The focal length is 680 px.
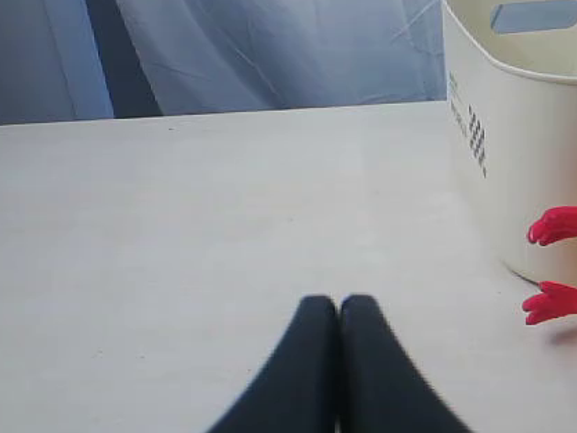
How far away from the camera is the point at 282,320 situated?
1.390ft

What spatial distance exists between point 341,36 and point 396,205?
0.373 meters

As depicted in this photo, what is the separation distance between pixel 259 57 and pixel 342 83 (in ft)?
0.386

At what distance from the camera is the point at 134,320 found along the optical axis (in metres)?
0.439

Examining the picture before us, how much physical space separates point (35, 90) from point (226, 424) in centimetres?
113.6

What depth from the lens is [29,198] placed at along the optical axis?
0.587m

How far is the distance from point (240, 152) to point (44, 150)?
19.3cm

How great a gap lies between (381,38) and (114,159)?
0.362 meters

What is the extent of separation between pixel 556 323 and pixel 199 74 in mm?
677

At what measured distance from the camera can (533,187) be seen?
1.209 ft

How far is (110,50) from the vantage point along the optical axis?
3.202ft

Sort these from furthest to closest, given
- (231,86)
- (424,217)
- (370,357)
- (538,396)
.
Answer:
(231,86) > (424,217) > (538,396) > (370,357)

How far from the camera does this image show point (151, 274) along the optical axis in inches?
18.83

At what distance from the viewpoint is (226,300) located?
1.460 ft

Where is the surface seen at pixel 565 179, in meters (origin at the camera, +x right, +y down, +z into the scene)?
(0.148, -0.020, 0.356)

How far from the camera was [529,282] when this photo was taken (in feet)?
1.388

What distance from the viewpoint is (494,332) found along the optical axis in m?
0.393

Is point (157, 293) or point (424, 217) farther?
point (424, 217)

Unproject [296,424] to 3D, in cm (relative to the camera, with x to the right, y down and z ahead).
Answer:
(0.1, 2.3, 7.9)

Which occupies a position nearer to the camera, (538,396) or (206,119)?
(538,396)

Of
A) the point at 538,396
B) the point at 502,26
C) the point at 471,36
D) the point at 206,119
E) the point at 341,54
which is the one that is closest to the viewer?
the point at 538,396

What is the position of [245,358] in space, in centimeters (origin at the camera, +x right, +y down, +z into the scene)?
(-2.4, 8.1, 39.9)

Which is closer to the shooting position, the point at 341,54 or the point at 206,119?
the point at 206,119
